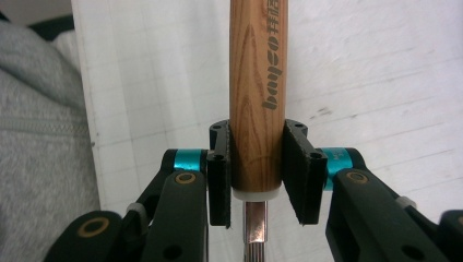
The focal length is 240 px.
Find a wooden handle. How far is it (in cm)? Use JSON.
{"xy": [259, 15], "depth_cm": 8.5}
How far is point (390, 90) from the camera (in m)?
0.17
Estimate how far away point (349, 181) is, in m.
0.07
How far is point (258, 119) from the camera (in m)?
0.09
